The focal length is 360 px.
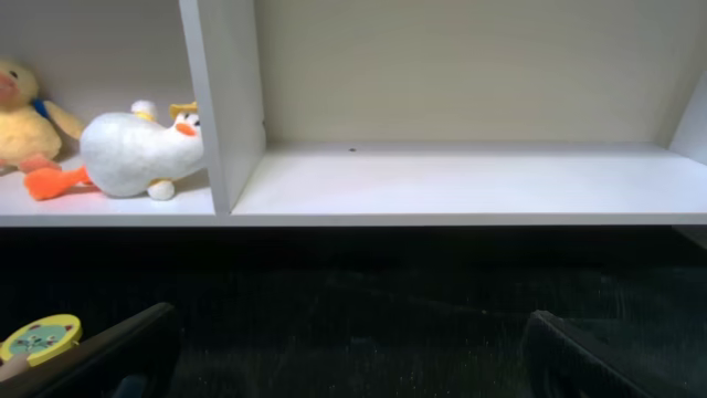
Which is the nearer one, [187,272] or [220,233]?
[187,272]

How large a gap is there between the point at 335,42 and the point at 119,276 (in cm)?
35.4

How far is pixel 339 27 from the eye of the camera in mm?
423

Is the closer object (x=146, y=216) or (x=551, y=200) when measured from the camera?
(x=146, y=216)

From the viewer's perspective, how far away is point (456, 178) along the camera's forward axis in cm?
38.3

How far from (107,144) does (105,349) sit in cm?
29.9

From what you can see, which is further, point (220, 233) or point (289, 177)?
point (220, 233)

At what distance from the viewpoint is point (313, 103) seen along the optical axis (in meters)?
0.465

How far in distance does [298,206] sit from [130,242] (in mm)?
249

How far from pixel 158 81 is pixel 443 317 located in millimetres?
411

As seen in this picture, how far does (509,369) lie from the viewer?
278 millimetres

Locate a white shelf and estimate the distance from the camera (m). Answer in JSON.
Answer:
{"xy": [464, 181], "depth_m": 0.377}

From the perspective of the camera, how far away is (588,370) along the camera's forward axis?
0.237ft

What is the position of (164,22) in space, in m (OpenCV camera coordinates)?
(-0.209, -0.200, 0.400)

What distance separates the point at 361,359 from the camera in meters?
0.287

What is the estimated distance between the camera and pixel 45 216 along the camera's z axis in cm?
31.3

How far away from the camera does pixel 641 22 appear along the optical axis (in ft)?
1.398

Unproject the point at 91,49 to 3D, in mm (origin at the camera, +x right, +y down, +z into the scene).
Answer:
(-296, -174, 408)

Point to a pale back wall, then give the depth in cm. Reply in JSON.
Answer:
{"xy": [464, 66], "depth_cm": 44.7}
